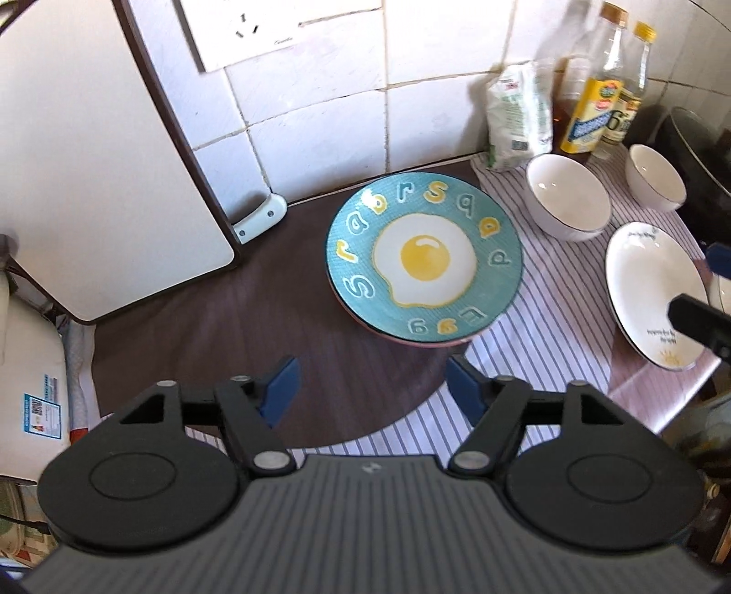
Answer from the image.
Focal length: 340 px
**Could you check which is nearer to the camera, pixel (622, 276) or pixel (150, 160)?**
pixel (150, 160)

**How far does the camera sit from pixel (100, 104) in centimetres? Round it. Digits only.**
18

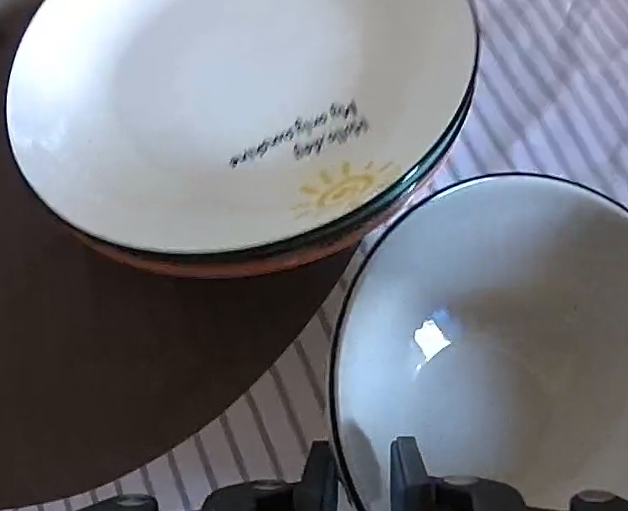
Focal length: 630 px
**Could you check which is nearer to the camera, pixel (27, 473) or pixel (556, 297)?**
pixel (556, 297)

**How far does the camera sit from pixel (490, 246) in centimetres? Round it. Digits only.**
17

